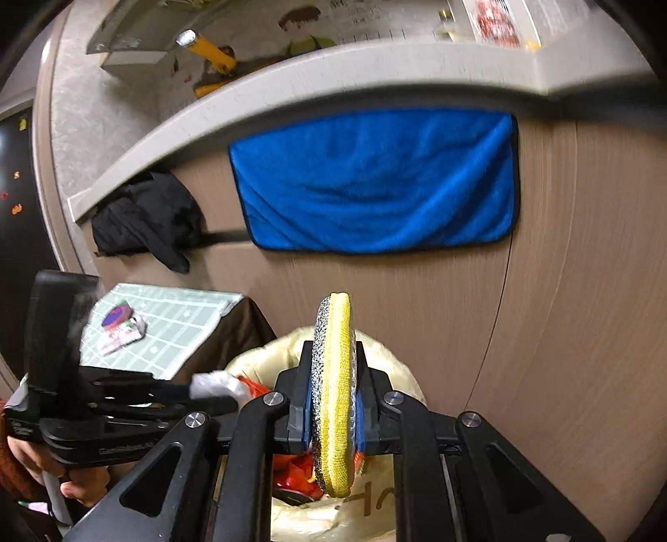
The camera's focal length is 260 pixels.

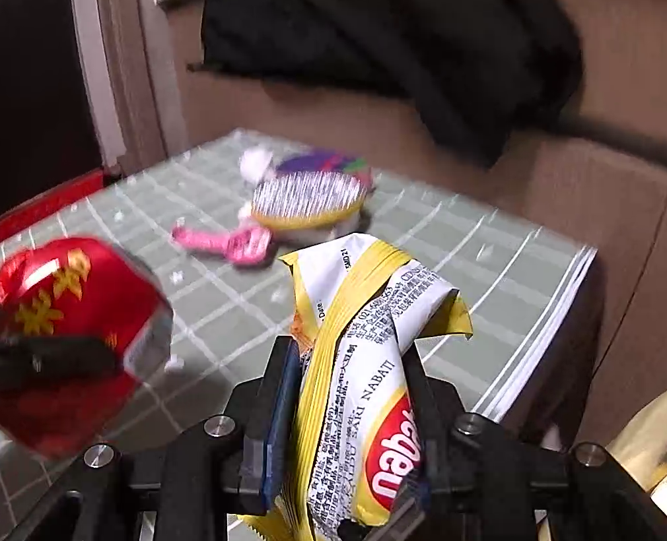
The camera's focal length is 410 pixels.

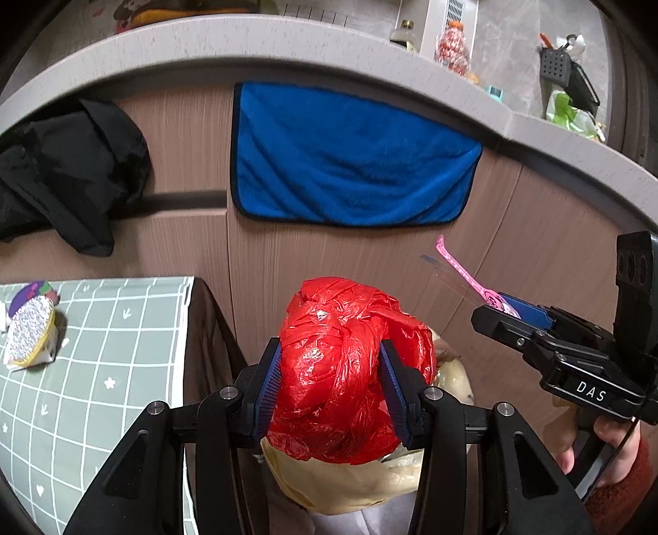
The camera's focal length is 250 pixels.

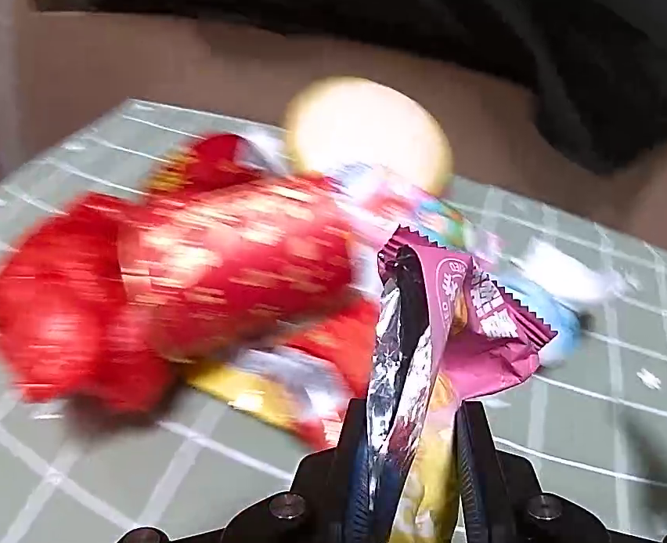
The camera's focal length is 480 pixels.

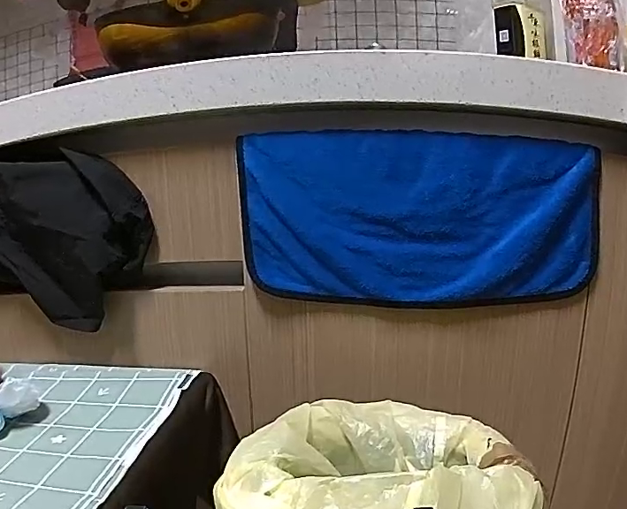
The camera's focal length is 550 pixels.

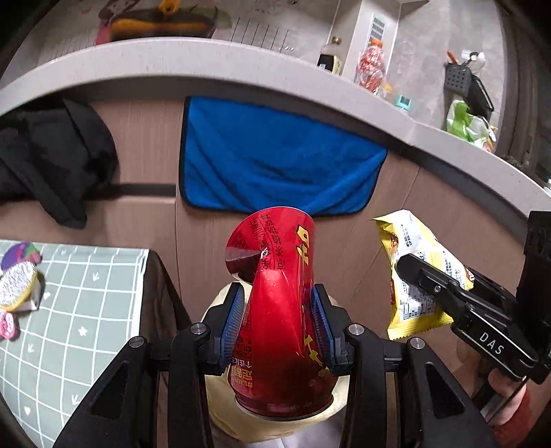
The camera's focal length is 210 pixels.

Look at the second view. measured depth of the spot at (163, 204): 474 millimetres
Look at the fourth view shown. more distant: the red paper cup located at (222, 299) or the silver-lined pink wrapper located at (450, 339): The red paper cup
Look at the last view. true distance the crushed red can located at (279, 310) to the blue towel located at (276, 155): 254 millimetres
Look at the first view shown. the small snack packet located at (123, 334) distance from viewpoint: 344 millimetres
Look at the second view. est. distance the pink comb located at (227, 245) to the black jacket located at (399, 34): 271 millimetres
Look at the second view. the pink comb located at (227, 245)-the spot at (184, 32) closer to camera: The pink comb located at (227, 245)
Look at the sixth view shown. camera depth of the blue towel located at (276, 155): 298 millimetres
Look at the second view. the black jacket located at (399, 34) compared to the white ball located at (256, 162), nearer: The black jacket
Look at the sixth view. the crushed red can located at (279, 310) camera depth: 92 millimetres
